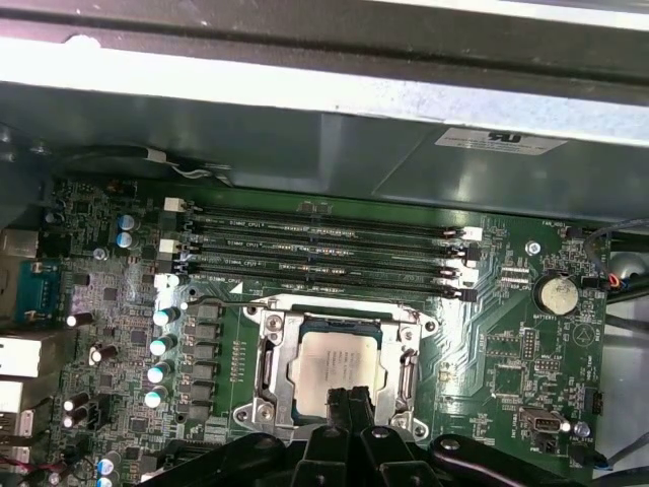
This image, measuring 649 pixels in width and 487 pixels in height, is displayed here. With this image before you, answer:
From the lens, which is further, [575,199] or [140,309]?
[140,309]

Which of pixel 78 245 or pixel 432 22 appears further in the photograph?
pixel 78 245

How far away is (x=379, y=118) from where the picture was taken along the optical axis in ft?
0.22

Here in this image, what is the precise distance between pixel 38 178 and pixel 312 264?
0.428ft

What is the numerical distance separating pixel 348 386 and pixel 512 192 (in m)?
0.12

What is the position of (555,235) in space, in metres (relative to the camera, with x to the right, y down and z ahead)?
(0.128, -0.007, 0.220)

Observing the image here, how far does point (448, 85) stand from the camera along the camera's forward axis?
0.07m

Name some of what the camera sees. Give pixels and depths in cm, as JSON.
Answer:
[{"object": "cpu", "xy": [334, 363], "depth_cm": 20.7}]

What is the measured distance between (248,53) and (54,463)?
8.83 inches

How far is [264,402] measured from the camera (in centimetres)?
20.9

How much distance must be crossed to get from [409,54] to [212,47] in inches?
1.26

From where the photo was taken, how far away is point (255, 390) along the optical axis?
0.21 meters

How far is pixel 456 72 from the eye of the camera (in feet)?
0.22

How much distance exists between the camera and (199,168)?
0.19 metres

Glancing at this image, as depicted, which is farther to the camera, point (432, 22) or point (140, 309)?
point (140, 309)

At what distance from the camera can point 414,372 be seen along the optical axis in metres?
0.21

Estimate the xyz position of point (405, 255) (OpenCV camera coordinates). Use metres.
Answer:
(0.044, 0.003, 0.215)

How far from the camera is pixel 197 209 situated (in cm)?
21.0
